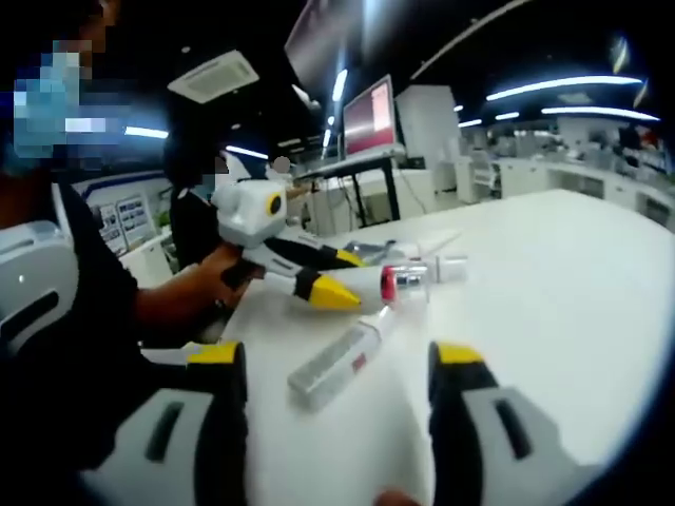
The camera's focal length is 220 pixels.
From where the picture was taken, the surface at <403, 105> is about 432 cm away.
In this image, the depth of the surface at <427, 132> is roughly 409 cm.
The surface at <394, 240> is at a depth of 44 cm.
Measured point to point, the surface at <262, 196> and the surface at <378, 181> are 189 cm apart.
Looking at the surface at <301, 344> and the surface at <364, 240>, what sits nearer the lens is the surface at <301, 344>.
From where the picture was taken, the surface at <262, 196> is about 22 cm away.
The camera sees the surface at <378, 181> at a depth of 196 cm.
